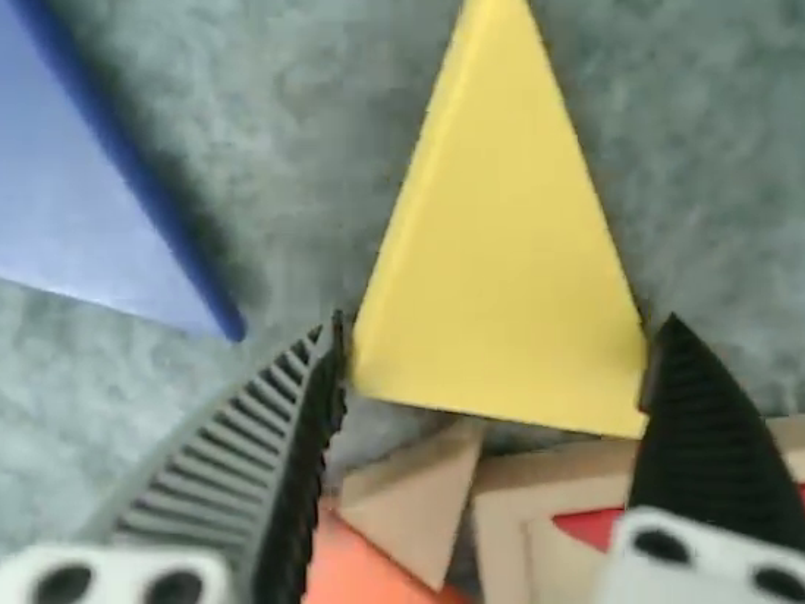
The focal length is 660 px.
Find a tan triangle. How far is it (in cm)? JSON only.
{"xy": [414, 494], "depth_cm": 12.9}
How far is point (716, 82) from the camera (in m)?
0.104
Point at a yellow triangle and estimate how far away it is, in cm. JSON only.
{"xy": [502, 238], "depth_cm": 10.7}
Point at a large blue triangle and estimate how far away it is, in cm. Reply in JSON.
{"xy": [47, 181], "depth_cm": 9.6}
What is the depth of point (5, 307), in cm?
11.6
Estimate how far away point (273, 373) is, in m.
0.105
